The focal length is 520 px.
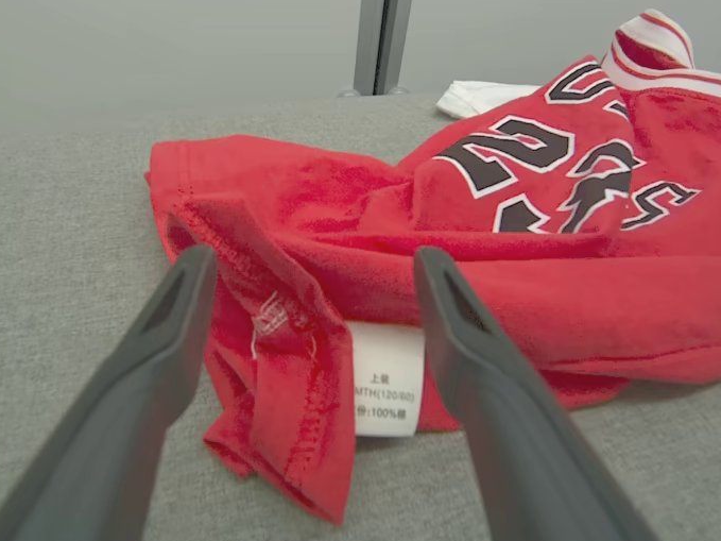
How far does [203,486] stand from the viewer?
0.487ft

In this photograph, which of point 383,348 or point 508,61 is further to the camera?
point 508,61

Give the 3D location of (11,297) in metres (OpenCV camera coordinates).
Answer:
(-0.134, 0.011, 0.192)

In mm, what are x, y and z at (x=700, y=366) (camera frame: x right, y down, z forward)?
(110, 31, 175)

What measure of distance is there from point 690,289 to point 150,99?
59.2cm

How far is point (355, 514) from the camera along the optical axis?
14.8cm

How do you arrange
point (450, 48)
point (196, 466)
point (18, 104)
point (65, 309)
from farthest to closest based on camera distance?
point (450, 48), point (18, 104), point (65, 309), point (196, 466)

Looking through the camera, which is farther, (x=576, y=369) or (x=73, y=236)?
(x=73, y=236)

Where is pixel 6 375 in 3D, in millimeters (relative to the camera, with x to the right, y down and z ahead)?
(-117, 35, 167)

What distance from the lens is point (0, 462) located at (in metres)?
0.15

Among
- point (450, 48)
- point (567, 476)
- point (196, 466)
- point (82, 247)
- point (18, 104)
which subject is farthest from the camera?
point (450, 48)

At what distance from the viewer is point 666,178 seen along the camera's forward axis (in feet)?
0.87

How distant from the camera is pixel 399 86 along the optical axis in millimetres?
683

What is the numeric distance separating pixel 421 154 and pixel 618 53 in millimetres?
206

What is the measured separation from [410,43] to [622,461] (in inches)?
23.31

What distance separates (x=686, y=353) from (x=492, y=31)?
23.57 inches

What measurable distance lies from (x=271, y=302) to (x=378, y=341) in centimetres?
3.3

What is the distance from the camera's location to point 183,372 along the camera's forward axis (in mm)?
81

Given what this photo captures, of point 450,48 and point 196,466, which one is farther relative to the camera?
point 450,48

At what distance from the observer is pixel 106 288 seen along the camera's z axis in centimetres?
19.8

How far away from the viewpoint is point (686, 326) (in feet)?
0.56

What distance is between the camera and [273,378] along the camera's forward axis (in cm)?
14.4

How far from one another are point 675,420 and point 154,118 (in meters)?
0.32
